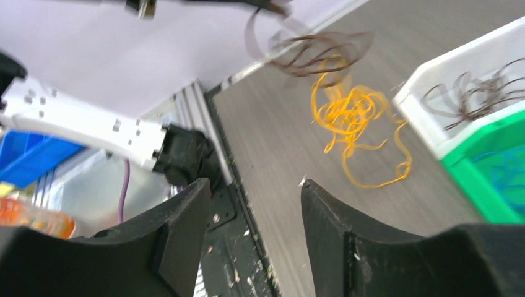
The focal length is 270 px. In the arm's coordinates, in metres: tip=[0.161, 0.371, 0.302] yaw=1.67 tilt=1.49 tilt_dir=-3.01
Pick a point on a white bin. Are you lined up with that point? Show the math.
White bin: pixel (478, 58)
Where the gripper would land, going straight down: (337, 273)
Gap right in the picture ≈ 0.251 m
Gap up in the picture ≈ 0.249 m
Picture right, in the arm's axes = (cos(yaw), sin(yaw)) = (cos(1.67), sin(1.67)) = (-0.099, 0.995)
Picture up, in the arm's axes = (-sin(yaw), cos(yaw)) = (-0.995, -0.099)
Move = gap right · picture right + gap up · picture up = 0.251 · (-0.099, 0.995) + 0.249 · (-0.995, -0.099) = (-0.273, 0.225) m
Target = tip + move = (0.161, 0.371) + (-0.273, 0.225) = (-0.112, 0.596) m
Distance to move = √((-0.273)² + 0.225²) = 0.354 m
Lined up (within 0.02 m)? 0.354 ≥ 0.02, so no
